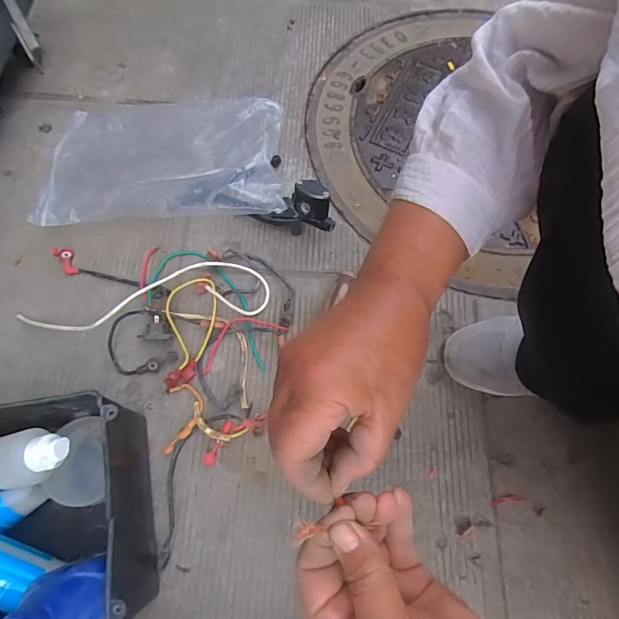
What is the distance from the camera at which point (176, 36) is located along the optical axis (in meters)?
0.751

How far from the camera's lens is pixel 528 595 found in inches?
16.98

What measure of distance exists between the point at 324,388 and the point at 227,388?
0.329m

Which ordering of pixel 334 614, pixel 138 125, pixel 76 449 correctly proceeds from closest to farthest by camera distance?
pixel 334 614 < pixel 76 449 < pixel 138 125

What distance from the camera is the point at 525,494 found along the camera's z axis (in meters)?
0.467

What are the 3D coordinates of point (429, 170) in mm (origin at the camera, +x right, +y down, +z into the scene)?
(74, -86, 256)

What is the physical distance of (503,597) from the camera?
0.428m

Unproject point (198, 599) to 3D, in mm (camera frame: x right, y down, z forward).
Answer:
(-113, 296, 424)

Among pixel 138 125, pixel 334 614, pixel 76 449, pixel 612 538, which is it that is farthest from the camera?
pixel 138 125

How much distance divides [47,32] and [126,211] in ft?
1.492

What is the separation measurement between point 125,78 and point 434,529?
2.658 ft

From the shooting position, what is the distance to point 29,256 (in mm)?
568

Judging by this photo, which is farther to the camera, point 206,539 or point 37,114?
point 37,114

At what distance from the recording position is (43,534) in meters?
0.433

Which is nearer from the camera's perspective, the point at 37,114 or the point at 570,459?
the point at 570,459

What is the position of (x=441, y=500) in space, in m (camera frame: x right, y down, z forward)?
(0.147, 0.213, 0.463)

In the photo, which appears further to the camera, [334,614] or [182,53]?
[182,53]

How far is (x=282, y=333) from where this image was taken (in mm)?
526

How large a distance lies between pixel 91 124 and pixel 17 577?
57.1 centimetres

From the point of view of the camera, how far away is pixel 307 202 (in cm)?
53.4

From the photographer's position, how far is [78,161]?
22.43 inches

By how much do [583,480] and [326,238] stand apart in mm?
429

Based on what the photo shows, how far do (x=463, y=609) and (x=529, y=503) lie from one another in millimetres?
302
